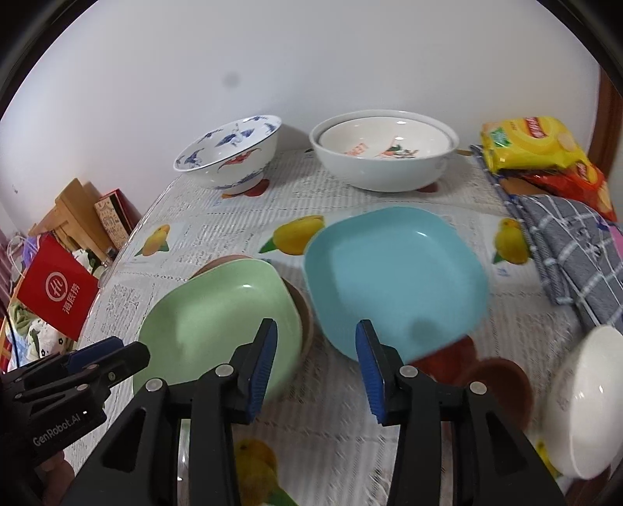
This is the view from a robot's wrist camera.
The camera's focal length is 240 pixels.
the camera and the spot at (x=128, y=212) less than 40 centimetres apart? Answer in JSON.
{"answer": false}
